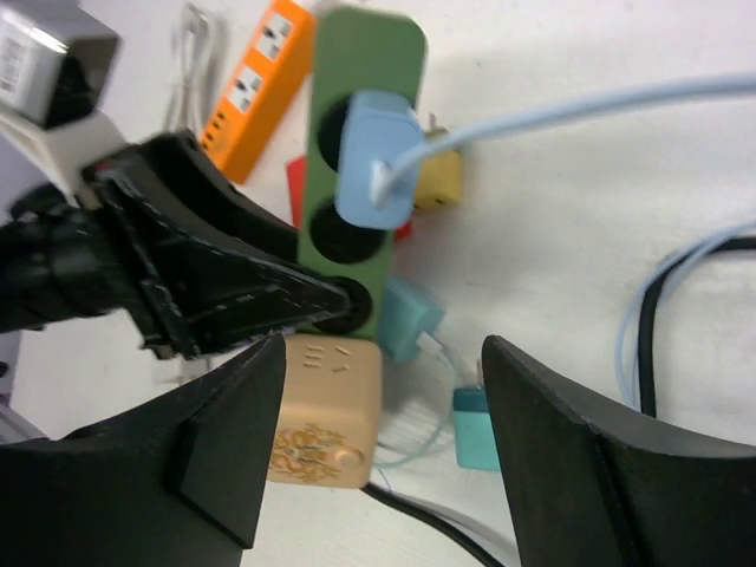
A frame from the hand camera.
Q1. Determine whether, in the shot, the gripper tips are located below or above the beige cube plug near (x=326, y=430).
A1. above

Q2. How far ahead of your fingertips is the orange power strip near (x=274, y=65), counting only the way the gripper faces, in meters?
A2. 0.300 meters

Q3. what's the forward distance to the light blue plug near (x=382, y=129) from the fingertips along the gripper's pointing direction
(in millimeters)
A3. 62 millimeters

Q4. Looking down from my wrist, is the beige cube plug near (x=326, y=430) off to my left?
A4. yep

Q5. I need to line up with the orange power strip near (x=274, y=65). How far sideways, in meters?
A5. 0.091 meters left

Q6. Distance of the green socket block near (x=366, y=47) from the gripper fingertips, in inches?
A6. 4.6 inches

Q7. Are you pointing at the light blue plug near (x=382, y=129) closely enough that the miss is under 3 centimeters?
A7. nope

